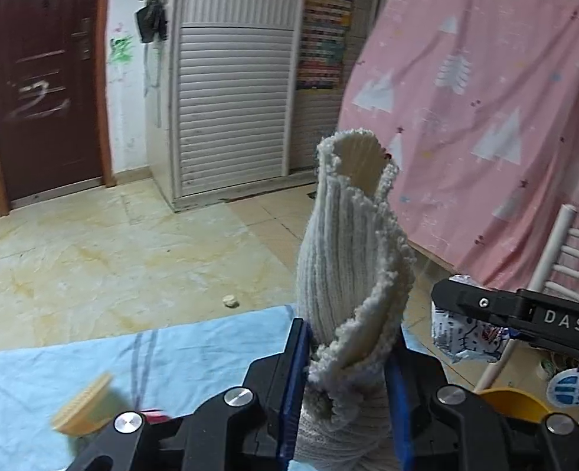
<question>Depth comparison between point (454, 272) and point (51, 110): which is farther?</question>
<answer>point (51, 110)</answer>
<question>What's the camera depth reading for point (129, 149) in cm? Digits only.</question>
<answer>231</answer>
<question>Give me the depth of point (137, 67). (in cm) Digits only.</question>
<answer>202</answer>
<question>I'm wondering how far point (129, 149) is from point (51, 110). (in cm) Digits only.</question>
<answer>65</answer>
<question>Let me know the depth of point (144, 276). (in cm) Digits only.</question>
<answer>157</answer>
